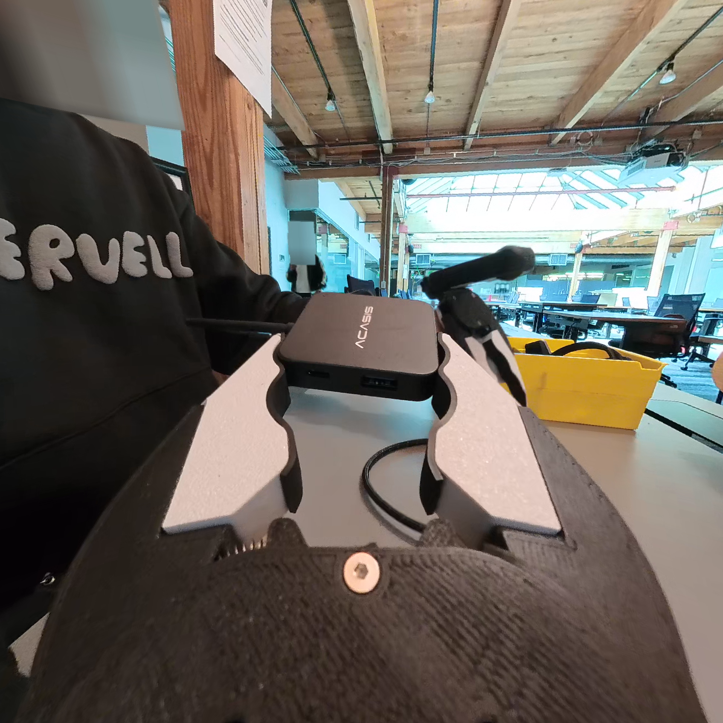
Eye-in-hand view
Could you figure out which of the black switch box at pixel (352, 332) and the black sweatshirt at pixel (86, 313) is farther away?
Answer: The black sweatshirt
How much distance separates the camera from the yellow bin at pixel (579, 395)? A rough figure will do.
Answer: Approximately 0.44 meters
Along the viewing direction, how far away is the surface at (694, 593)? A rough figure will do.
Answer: Approximately 0.19 meters
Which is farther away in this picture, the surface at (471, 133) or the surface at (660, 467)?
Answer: The surface at (471, 133)
